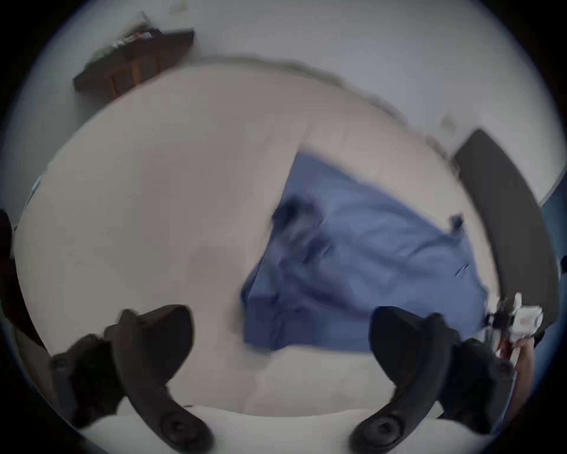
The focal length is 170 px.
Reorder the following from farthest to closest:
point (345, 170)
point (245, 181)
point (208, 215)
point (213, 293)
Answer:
1. point (345, 170)
2. point (245, 181)
3. point (208, 215)
4. point (213, 293)

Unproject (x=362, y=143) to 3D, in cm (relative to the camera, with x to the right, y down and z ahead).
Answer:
(17.3, -18.6, 31.3)

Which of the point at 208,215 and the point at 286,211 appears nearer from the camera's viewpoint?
the point at 208,215

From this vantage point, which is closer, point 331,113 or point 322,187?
point 322,187

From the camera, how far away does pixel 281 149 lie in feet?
0.736

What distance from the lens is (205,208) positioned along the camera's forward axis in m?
0.159

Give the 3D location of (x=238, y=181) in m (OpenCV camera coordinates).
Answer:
(-0.052, -0.052, 0.182)

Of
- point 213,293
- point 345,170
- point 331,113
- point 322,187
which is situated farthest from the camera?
point 331,113

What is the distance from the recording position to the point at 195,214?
15.4 cm

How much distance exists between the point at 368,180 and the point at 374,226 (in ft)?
0.296

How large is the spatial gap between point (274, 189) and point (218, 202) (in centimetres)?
6.5

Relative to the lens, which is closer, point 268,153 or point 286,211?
point 286,211

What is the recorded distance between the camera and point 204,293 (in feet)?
0.421

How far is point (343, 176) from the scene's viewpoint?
0.235 meters

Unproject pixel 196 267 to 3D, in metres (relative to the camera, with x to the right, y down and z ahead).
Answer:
(-0.078, 0.036, 0.135)

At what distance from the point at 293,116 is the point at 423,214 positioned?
0.339 metres

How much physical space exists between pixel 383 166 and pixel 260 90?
1.097ft

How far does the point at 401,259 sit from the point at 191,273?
264 mm

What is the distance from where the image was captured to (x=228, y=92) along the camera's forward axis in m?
0.277

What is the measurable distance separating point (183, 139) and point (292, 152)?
0.160 m

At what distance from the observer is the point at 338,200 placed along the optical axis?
210 millimetres

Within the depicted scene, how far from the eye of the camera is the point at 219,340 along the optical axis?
117 millimetres

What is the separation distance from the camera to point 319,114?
0.318 metres
